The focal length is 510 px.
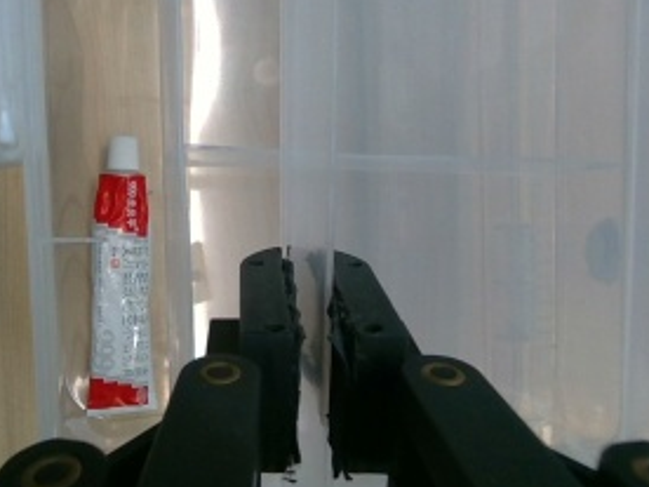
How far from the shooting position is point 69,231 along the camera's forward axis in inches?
9.16

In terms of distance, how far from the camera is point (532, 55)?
210 mm

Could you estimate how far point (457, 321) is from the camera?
0.679 feet

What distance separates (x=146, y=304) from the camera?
0.239 meters

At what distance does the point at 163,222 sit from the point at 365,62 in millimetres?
131

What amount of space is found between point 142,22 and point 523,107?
182 millimetres

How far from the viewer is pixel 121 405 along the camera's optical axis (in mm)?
238

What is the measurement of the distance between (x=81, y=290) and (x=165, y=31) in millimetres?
136

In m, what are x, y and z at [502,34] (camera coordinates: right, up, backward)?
(0.065, 0.078, -0.204)

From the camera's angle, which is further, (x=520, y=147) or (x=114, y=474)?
(x=520, y=147)

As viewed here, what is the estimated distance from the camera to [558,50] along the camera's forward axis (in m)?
0.215

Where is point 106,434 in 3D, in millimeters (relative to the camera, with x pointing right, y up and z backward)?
(-109, -96, -242)

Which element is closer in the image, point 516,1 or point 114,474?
point 114,474

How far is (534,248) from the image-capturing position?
21.9 centimetres

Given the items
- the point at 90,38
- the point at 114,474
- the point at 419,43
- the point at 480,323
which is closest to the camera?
the point at 114,474

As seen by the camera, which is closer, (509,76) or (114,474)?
(114,474)

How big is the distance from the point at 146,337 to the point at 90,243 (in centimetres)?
5.3

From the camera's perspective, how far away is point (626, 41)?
228 millimetres

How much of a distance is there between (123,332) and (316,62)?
18.0 cm

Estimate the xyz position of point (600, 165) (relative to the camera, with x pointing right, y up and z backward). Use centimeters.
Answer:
(11.3, 3.2, -23.0)

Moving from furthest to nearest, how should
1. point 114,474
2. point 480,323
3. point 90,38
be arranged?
point 90,38
point 480,323
point 114,474

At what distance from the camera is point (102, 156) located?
0.790ft

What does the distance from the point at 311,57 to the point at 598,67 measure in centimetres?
17.0
